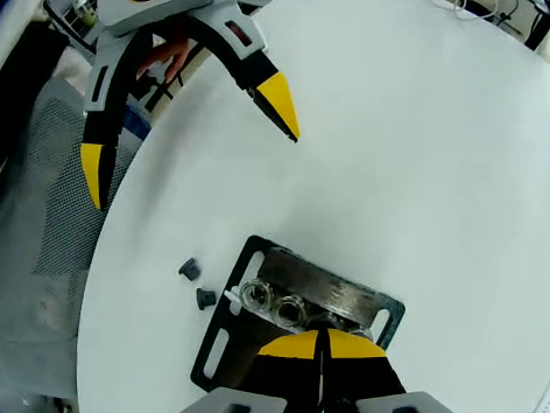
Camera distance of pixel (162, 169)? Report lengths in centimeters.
Approximately 24 centimeters.
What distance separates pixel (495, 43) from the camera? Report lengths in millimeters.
Approximately 211 millimeters.
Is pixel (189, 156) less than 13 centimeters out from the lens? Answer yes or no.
No.
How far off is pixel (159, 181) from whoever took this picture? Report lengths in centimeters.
Approximately 24 centimeters.
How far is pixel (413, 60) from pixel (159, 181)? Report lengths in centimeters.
Approximately 32 centimeters.
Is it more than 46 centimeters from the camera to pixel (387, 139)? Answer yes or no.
No.
